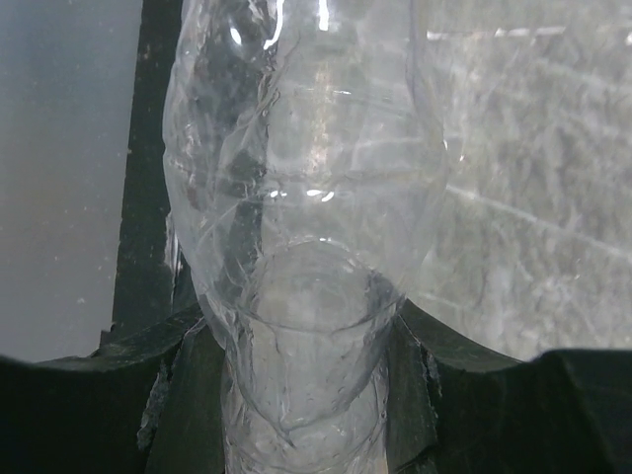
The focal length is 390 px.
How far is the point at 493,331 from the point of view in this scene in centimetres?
25.9

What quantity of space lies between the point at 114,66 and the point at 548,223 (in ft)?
1.202

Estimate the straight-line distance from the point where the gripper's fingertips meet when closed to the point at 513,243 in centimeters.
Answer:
17.6

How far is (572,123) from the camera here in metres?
0.263

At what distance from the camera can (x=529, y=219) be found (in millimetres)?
262

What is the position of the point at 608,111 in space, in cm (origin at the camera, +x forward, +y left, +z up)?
(25.9, -19.3, 8.4)

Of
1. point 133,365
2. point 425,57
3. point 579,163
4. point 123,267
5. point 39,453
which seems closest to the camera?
point 39,453

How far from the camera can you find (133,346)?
80 mm

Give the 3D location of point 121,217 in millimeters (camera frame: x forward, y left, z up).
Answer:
(315, 164, 14)

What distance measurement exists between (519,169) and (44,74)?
406 mm

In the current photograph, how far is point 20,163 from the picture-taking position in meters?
0.340

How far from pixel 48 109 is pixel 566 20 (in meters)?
0.422

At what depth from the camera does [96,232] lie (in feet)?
1.043

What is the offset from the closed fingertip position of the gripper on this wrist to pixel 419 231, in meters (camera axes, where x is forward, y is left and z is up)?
(0.126, -0.073, 0.021)

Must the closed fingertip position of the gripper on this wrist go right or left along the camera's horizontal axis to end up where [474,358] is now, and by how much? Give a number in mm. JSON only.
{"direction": "right", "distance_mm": 33}

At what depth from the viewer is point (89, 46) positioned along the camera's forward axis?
0.338 m

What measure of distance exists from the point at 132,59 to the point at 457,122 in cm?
27.3

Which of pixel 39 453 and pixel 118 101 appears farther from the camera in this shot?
pixel 118 101

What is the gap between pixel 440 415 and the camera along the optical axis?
55 millimetres

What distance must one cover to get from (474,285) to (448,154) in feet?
0.307

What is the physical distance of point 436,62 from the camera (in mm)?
284

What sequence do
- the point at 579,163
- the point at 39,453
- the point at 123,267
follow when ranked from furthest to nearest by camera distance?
the point at 123,267 → the point at 579,163 → the point at 39,453

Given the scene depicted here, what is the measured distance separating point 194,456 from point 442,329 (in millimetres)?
62

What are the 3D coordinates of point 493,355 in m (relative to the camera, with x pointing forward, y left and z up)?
(0.077, -0.034, -0.024)

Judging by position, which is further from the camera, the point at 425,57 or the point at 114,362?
the point at 425,57

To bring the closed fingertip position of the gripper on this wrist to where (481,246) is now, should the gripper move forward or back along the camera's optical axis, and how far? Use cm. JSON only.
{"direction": "forward", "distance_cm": 11.7}

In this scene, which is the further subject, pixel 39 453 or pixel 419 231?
pixel 419 231
